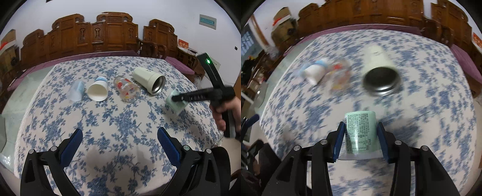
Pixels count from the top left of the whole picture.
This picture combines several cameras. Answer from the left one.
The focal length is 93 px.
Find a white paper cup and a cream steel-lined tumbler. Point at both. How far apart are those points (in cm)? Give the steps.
White paper cup: pixel (98, 90), depth ≈ 30.3 cm
Cream steel-lined tumbler: pixel (149, 82), depth ≈ 32.3 cm
Gap across the image ≈ 18.5 cm
Depth gap = 32.3 - 30.3 = 2.0 cm
Distance = √(gap across the image² + depth gap²) = √(18.5² + 2.0²) = 18.6 cm
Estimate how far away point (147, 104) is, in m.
0.330
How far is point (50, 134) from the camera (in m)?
0.211
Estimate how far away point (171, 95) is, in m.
0.241
